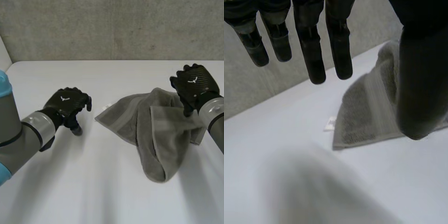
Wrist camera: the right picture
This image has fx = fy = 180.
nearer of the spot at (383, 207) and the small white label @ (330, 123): spot at (383, 207)
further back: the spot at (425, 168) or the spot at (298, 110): spot at (298, 110)
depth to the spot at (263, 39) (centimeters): 60.5
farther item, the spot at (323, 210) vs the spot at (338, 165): spot at (338, 165)
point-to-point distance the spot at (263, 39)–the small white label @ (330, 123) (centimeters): 43.2
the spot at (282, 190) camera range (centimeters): 23.3
